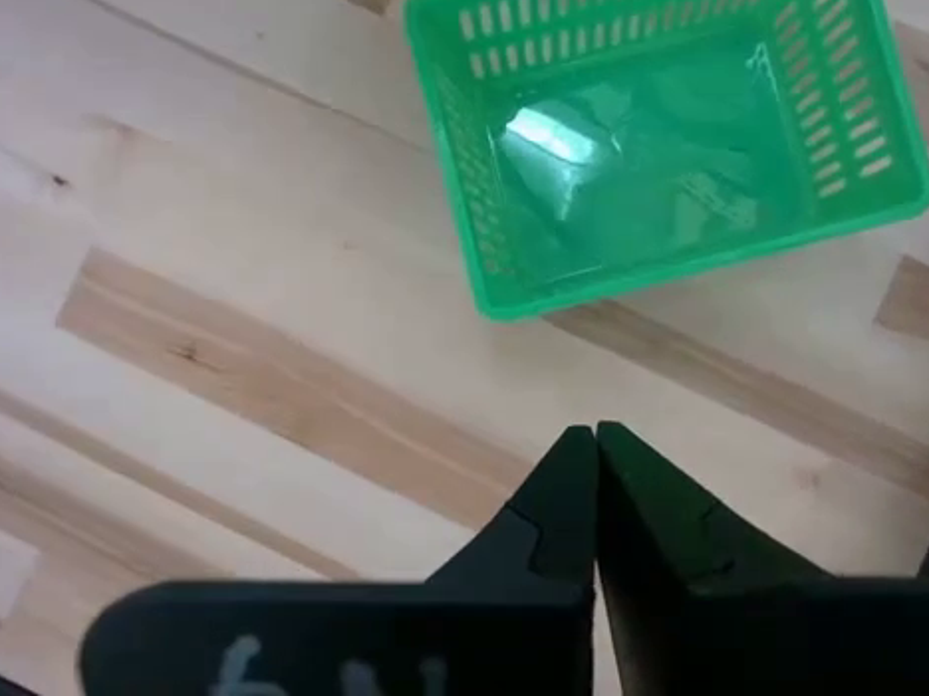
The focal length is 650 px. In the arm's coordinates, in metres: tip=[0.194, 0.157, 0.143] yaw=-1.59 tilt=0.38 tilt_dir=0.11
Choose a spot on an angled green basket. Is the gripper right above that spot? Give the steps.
Angled green basket: pixel (677, 137)
Where the gripper would land: (575, 395)
Gap right in the image ≈ 0.042 m
Gap up in the image ≈ 0.105 m
Image right, in the arm's axes = (cos(yaw), sin(yaw)) = (cos(-1.59), sin(-1.59)) = (-0.019, -1.000)
Image up, in the arm's axes = (-sin(yaw), cos(yaw)) = (1.000, -0.019)
Move = gap right * image right + gap up * image up = 0.042 * (-0.019, -1.000) + 0.105 * (1.000, -0.019) = (0.104, -0.044) m
Goal = tip + move = (0.194, 0.157) + (0.104, -0.044) = (0.298, 0.113) m
Distance to move = sqrt(0.104^2 + (-0.044)^2) = 0.113 m
Lined up (within 0.02 m)? 0.113 >= 0.02, so no
